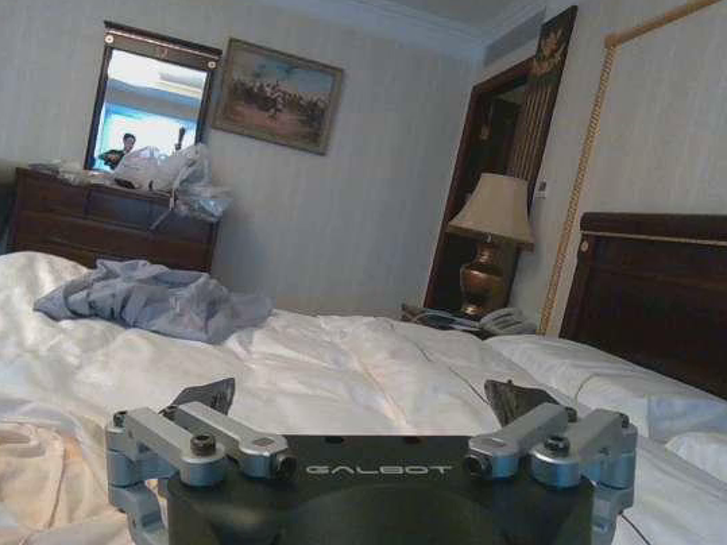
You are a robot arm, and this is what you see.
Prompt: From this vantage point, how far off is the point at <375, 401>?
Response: 101 cm

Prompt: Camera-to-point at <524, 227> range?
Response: 255 cm

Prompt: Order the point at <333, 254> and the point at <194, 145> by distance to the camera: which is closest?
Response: The point at <194, 145>

